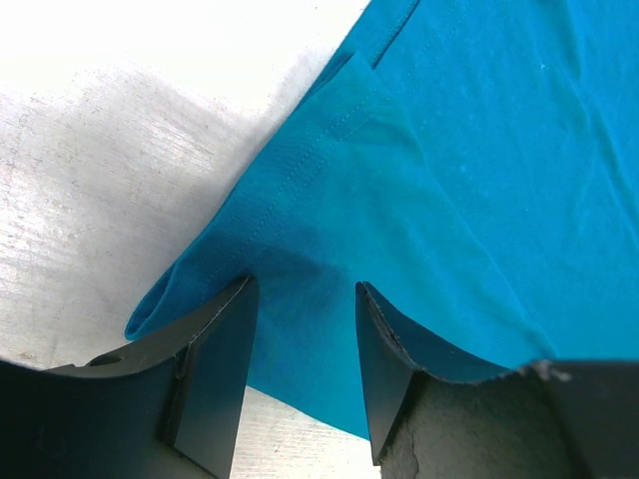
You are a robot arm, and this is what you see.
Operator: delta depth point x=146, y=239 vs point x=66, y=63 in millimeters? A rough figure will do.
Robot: By about 23 mm.
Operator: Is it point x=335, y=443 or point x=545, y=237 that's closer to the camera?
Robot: Closer: point x=335, y=443
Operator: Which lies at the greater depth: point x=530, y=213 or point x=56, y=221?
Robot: The farther one is point x=530, y=213.
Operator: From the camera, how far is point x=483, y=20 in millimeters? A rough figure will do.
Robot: 172 mm.
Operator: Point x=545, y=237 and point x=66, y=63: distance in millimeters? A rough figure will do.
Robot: About 249 mm.
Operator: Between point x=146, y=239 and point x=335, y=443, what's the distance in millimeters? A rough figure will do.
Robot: 143 mm
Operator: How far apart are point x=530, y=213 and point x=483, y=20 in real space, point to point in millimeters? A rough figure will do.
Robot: They're about 108 mm apart.
